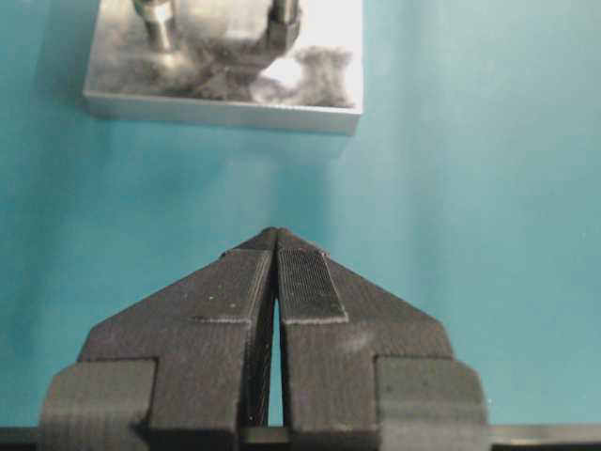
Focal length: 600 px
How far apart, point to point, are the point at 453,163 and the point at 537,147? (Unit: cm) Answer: Somewhere around 5 centimetres.
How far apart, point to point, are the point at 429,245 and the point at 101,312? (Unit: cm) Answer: Somewhere around 17 centimetres.
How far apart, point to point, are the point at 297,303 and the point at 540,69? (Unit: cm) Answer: Somewhere around 32 centimetres.
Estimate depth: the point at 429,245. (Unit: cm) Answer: That's 31 centimetres.
